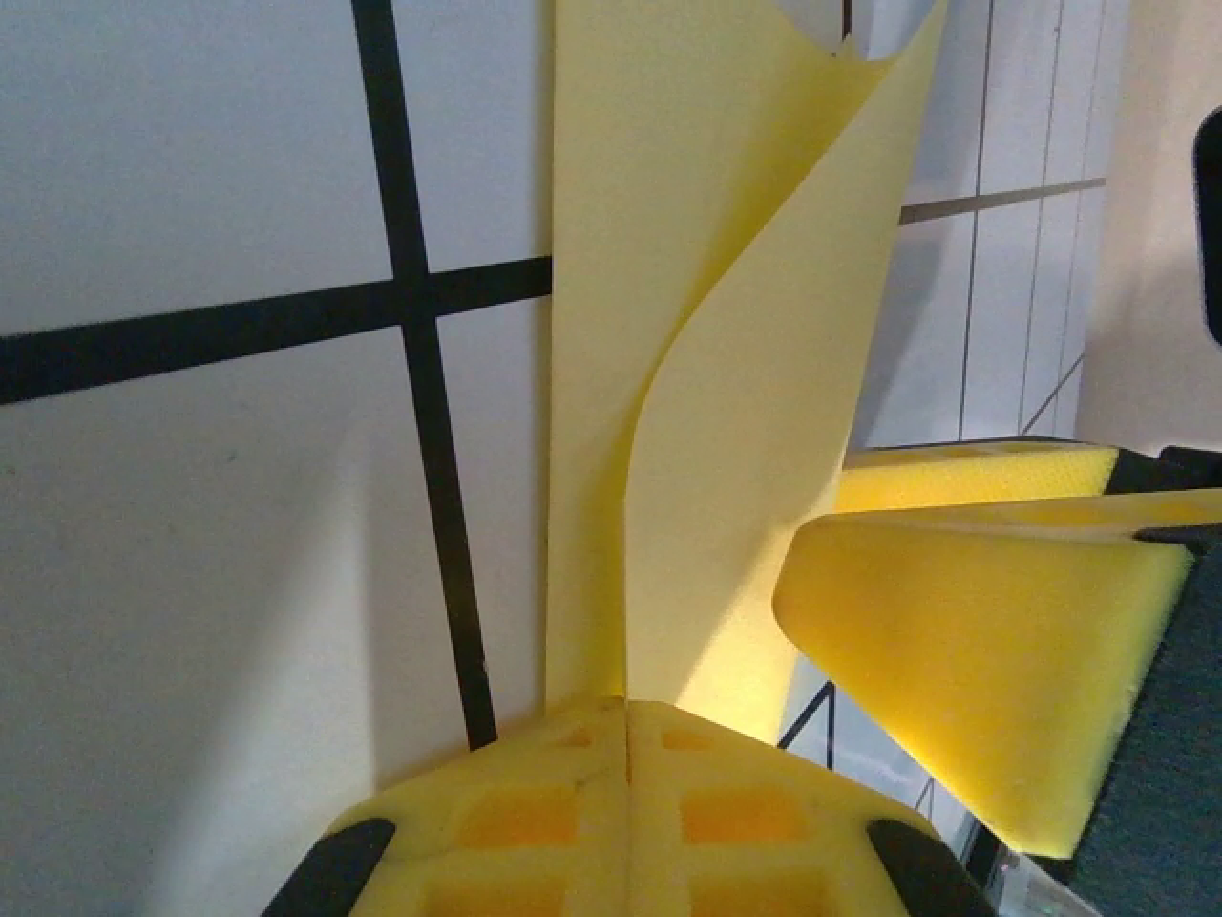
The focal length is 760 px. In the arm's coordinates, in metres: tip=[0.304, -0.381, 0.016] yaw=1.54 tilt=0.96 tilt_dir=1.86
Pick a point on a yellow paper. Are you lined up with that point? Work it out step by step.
Yellow paper: at (736, 381)
Spot straight below the gripper: (579, 721)
Offset right in the picture ~ 0.025 m
Offset up in the picture ~ 0.043 m
Picture right, in the arm's axes = (cos(yaw), sin(yaw)) = (cos(1.54), sin(1.54)) = (0.031, 1.000)
Picture up, in the arm's axes = (-sin(yaw), cos(yaw)) = (-1.000, 0.031)
Move = offset right * picture right + offset up * picture up = 0.025 * (0.031, 1.000) + 0.043 * (-1.000, 0.031) = (-0.042, 0.026) m
Target = tip + move = (0.304, -0.381) + (-0.042, 0.026) = (0.262, -0.355) m
Length of the move = sqrt((-0.042)**2 + 0.026**2) = 0.049 m
Lined up (within 0.02 m)? 0.049 >= 0.02, so no
